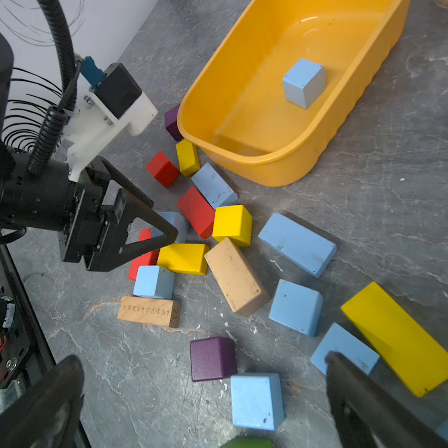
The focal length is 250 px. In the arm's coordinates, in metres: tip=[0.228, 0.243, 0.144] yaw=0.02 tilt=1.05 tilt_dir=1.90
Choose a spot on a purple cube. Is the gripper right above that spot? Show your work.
Purple cube: at (212, 358)
Where the gripper would land: (284, 368)
Error right in the image ~ -0.049 m
Error up in the image ~ 0.006 m
Image right, in the arm's axes = (cos(yaw), sin(yaw)) = (cos(0.02), sin(0.02)) = (1.000, 0.020)
Image up, in the arm's axes = (-sin(yaw), cos(yaw)) = (-0.020, 1.000)
Move = error right * image right + error up * image up = -0.049 * (1.000, 0.020) + 0.006 * (-0.020, 1.000) = (-0.049, 0.005) m
Goal = tip + move = (0.228, 0.243) + (-0.049, 0.005) = (0.179, 0.248) m
Length of the move = sqrt((-0.049)**2 + 0.005**2) = 0.049 m
Lined up (within 0.02 m)? 0.049 >= 0.02, so no
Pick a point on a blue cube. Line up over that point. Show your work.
Blue cube: at (256, 401)
Where the gripper would land: (284, 368)
Error right in the image ~ -0.015 m
Error up in the image ~ -0.019 m
Image right, in the arm's axes = (cos(yaw), sin(yaw)) = (cos(0.02), sin(0.02)) = (1.000, 0.020)
Image up, in the arm's axes = (-sin(yaw), cos(yaw)) = (-0.020, 1.000)
Move = error right * image right + error up * image up = -0.015 * (1.000, 0.020) + (-0.019) * (-0.020, 1.000) = (-0.015, -0.019) m
Goal = tip + move = (0.228, 0.243) + (-0.015, -0.019) = (0.213, 0.224) m
Length of the move = sqrt((-0.015)**2 + (-0.019)**2) = 0.024 m
Lined up already (within 0.02 m)? 0.024 >= 0.02, so no
